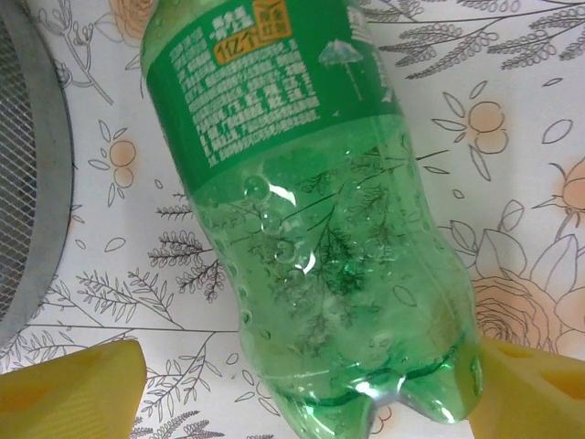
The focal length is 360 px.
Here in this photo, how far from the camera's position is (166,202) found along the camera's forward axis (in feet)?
0.479

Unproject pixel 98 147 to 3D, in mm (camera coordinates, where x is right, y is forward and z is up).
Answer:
(-85, 153, 31)

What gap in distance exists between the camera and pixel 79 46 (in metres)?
0.152

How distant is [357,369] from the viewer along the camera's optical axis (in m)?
0.077

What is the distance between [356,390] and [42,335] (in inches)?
6.27

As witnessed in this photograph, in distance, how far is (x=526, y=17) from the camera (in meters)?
0.112

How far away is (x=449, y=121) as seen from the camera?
0.390 feet

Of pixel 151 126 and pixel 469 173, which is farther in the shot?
pixel 151 126

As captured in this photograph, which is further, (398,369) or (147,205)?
(147,205)

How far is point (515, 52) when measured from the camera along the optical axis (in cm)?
11.3

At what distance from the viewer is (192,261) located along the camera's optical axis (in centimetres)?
14.5

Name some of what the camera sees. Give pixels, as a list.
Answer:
- green bottle (311, 229)

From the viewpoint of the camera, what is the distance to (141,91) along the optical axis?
146mm

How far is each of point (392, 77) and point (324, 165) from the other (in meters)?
0.065

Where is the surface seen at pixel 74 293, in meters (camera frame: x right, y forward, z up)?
(-0.100, 0.160, -0.033)

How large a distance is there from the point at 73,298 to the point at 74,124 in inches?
3.06

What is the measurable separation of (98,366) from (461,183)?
0.379 feet
